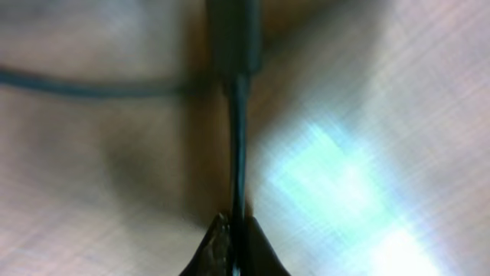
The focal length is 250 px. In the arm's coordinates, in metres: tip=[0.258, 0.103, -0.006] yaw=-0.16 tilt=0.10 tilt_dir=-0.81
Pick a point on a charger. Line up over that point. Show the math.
Charger: pixel (237, 153)
Going straight down, the gripper lands at: (241, 218)
Error right in the picture: about -0.001 m
Error up in the picture: about 0.030 m
Picture right, in the arm's axes = (cos(yaw), sin(yaw)) = (cos(-0.16), sin(-0.16)) = (0.987, -0.159)
Picture up, in the arm's axes = (-sin(yaw), cos(yaw)) = (0.159, 0.987)
Move = error right * picture right + error up * picture up = -0.001 * (0.987, -0.159) + 0.030 * (0.159, 0.987) = (0.004, 0.030) m
New position = tip + move = (0.258, 0.103) + (0.004, 0.030) = (0.262, 0.133) m
Length of the move = sqrt(0.004^2 + 0.030^2) = 0.030 m
Already lined up (within 0.02 m)? 0.030 >= 0.02, so no
